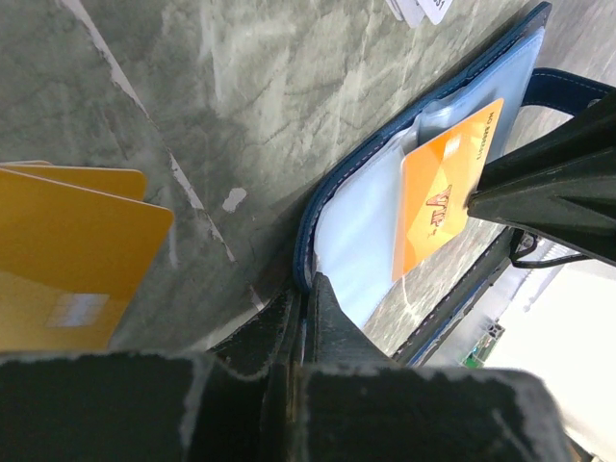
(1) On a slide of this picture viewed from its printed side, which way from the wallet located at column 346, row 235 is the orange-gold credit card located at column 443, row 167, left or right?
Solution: Right.
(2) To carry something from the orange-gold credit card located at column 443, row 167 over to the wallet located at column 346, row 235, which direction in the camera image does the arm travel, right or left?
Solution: Left.
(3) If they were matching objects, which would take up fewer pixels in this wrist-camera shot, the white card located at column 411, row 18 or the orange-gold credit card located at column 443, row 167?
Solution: The orange-gold credit card.
